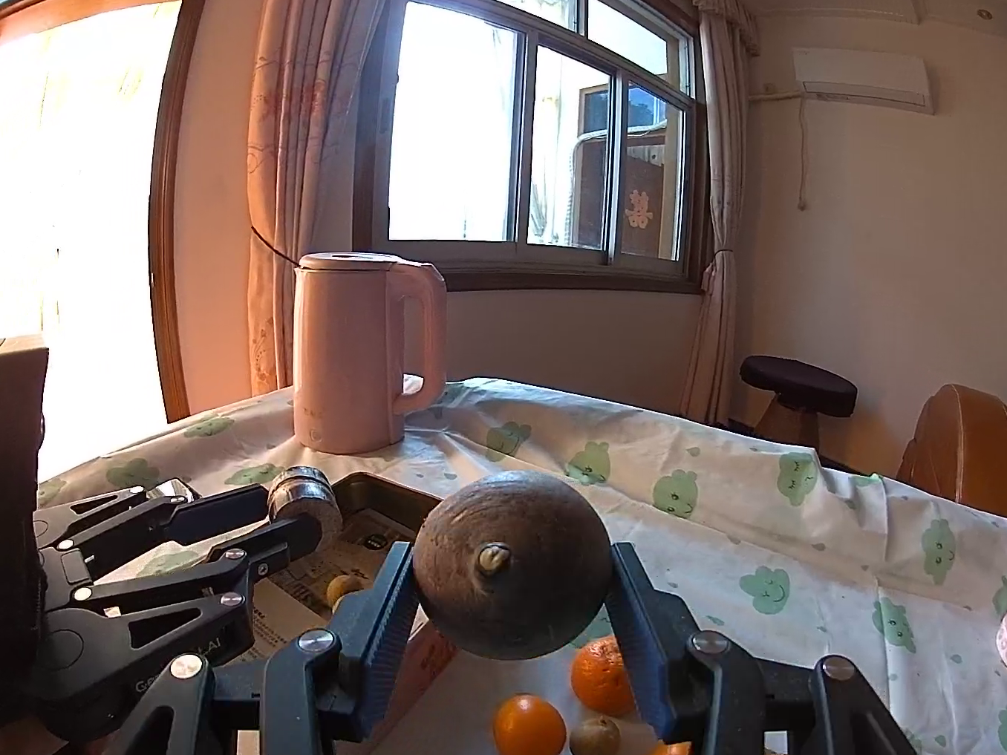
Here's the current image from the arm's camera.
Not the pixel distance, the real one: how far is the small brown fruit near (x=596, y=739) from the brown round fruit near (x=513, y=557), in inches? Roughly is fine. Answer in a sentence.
My estimate is 6 inches.

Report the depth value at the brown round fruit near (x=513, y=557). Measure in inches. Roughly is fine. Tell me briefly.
About 3 inches from the camera.

